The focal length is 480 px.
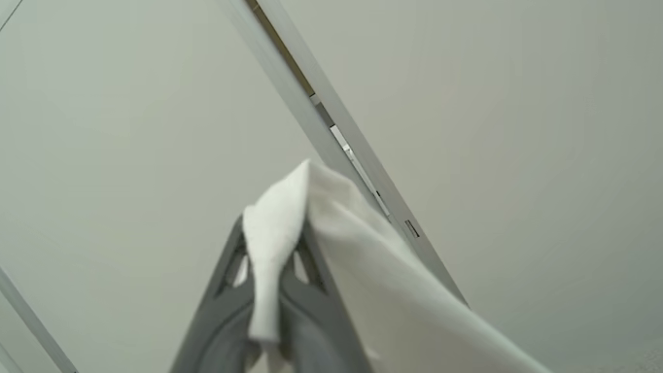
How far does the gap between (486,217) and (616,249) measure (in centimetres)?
17.6

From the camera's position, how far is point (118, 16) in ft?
2.540

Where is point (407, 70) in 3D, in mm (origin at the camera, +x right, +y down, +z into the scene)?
(110, -171, 733)

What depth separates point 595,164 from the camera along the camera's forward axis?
71.4 centimetres

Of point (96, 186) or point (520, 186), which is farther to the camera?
point (96, 186)

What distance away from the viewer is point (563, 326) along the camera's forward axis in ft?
2.636

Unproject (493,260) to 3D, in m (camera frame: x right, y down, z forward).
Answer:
(0.249, 0.116, 0.798)

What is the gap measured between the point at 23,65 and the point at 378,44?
0.679 metres

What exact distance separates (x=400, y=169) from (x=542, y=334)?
0.346 metres

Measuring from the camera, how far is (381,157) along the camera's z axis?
789 millimetres

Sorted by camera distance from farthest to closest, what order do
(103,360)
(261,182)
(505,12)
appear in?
1. (103,360)
2. (261,182)
3. (505,12)

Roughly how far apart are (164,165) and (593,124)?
26.64 inches

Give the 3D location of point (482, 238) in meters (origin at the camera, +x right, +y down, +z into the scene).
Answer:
(0.231, 0.081, 0.791)

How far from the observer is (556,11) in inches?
26.14

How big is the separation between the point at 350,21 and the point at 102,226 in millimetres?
648

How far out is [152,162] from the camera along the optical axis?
86.6 cm

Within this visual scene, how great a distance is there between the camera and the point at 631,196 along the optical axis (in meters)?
0.715

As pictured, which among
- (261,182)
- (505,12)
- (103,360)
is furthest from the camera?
(103,360)

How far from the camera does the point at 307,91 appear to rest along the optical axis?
776 mm

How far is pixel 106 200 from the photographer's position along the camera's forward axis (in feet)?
3.046

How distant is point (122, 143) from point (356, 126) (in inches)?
17.34

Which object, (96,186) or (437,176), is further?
(96,186)
